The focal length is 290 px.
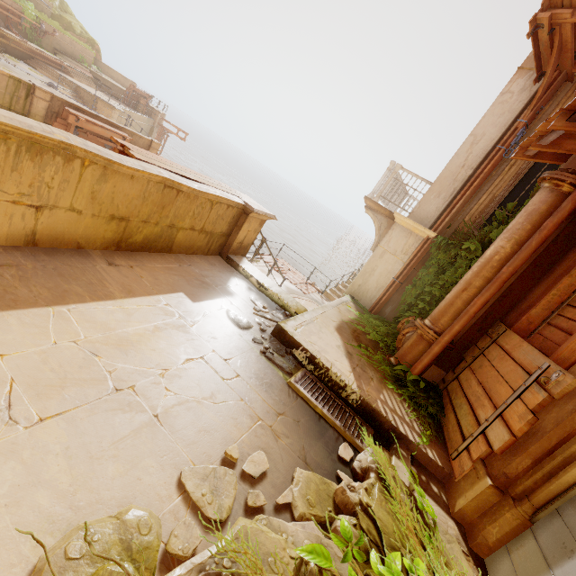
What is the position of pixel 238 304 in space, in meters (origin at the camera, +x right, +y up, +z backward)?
(-0.74, -0.25, -4.27)

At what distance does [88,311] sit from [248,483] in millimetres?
1979

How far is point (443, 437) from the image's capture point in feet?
12.7

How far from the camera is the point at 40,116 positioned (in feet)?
37.5

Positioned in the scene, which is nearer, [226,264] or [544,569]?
[544,569]

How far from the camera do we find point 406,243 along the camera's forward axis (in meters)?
7.30

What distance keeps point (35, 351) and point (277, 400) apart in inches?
80.4

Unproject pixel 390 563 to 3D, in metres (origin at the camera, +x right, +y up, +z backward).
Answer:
(0.66, -1.78, -1.86)

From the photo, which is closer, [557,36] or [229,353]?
[229,353]

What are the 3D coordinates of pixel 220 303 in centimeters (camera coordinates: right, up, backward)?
(-94, -22, -400)

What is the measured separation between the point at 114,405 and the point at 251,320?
2227mm

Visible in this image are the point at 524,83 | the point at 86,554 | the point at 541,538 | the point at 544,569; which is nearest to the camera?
the point at 86,554

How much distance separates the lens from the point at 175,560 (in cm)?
149

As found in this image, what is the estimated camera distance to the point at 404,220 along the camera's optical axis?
7.31m

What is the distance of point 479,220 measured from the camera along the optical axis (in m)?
6.72

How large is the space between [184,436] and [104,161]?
2.70 meters

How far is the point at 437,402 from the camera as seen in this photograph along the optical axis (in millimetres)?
4395

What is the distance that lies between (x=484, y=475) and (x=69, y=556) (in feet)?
11.0

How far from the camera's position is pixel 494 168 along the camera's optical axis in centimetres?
645

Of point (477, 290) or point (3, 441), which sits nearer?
point (3, 441)

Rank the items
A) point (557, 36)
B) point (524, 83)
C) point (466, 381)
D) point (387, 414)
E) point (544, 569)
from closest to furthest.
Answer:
point (544, 569), point (387, 414), point (466, 381), point (557, 36), point (524, 83)

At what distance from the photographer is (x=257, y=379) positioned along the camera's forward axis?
3.08 meters

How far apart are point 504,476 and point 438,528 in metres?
0.83
